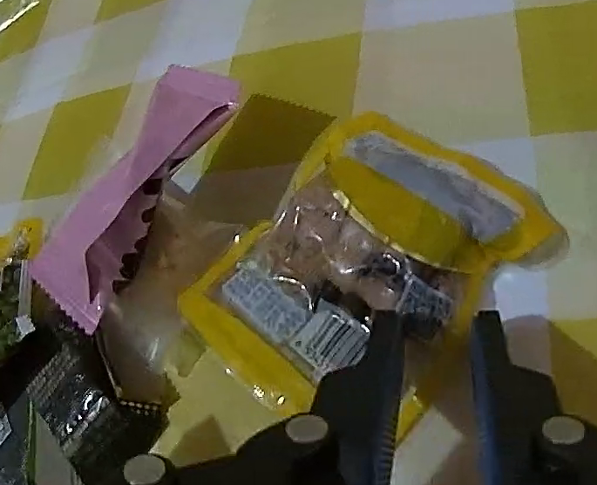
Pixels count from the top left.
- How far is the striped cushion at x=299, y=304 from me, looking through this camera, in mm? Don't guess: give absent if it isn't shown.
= absent
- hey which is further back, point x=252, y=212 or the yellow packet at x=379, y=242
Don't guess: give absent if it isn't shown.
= point x=252, y=212
